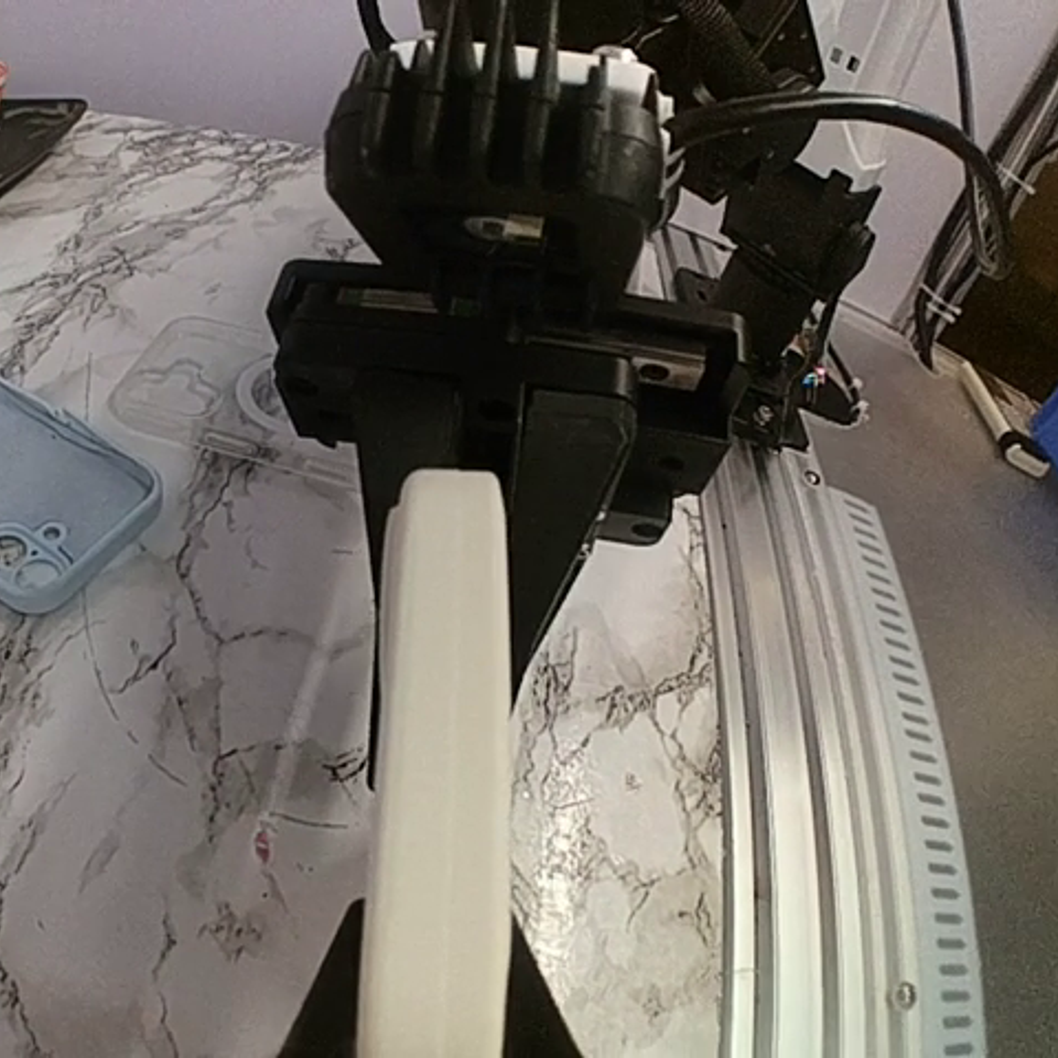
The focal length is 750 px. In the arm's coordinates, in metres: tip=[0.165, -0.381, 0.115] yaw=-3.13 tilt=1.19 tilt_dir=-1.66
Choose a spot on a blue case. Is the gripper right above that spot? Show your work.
Blue case: pixel (7, 486)
Spot straight below the gripper: (428, 931)
Error right in the picture ≈ -0.137 m
Error up in the picture ≈ 0.164 m
Picture right, in the arm's axes = (cos(yaw), sin(yaw)) = (cos(-3.13), sin(-3.13)) = (-1.000, -0.012)
Picture up, in the arm's axes = (-sin(yaw), cos(yaw)) = (0.012, -1.000)
Move = error right · picture right + error up · picture up = -0.137 · (-1.000, -0.012) + 0.164 · (0.012, -1.000) = (0.139, -0.162) m
New position = tip + move = (0.165, -0.381) + (0.139, -0.162) = (0.304, -0.543) m
Distance to move = √(0.139² + (-0.162)²) = 0.213 m
Lined up (within 0.02 m)? 0.213 ≥ 0.02, so no
